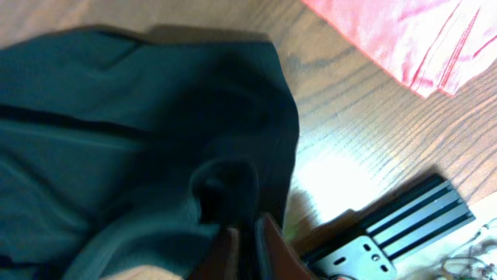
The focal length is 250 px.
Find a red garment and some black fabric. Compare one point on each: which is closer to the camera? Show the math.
Red garment: at (427, 38), depth ≈ 24.5 cm
Black fabric: at (149, 128), depth ≈ 30.1 cm
Depths: 24.5 < 30.1
Closer to the camera: red garment
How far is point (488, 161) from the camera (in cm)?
27.4
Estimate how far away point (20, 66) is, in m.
0.29
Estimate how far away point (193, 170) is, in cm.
30.4
